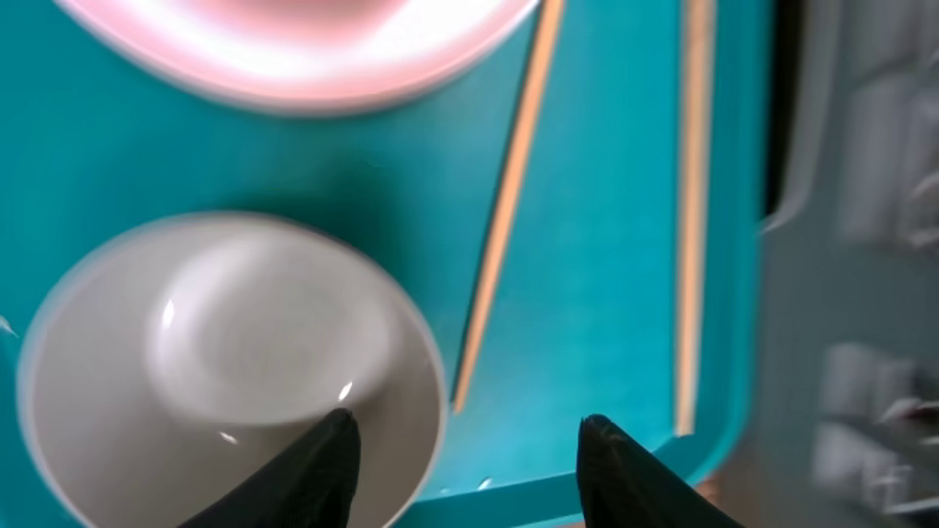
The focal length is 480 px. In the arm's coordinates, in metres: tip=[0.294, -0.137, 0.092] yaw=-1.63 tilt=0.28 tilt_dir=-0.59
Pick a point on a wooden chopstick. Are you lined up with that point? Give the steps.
Wooden chopstick: pixel (506, 191)
Where the gripper would land: (434, 297)
Gap right in the picture ≈ 0.029 m
Gap up in the picture ≈ 0.042 m
Picture right, in the arm's axes = (cos(yaw), sin(yaw)) = (cos(-1.63), sin(-1.63)) = (-0.059, -0.998)
Picture up, in the arm's axes = (-sin(yaw), cos(yaw)) = (0.998, -0.059)
Move = gap right × picture right + gap up × picture up = 0.029 × (-0.059, -0.998) + 0.042 × (0.998, -0.059) = (0.040, -0.031) m
New position = tip + move = (0.294, -0.137) + (0.040, -0.031) = (0.334, -0.168) m
Length of the move = √(0.040² + (-0.031)²) = 0.051 m
Lined up (within 0.02 m)? 0.051 ≥ 0.02, so no
